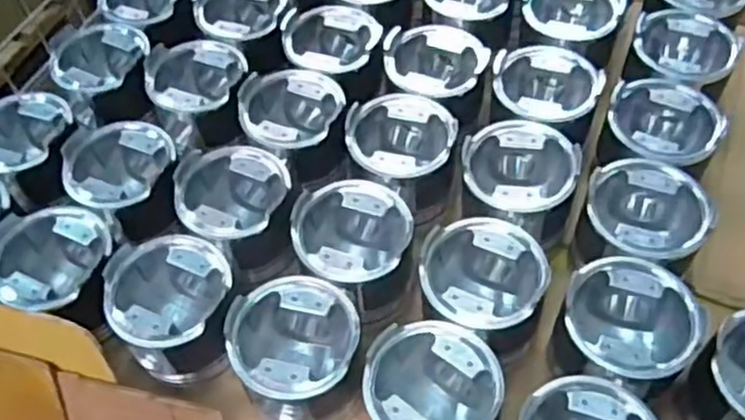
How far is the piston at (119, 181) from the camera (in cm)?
66.0
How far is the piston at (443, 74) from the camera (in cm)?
71.6
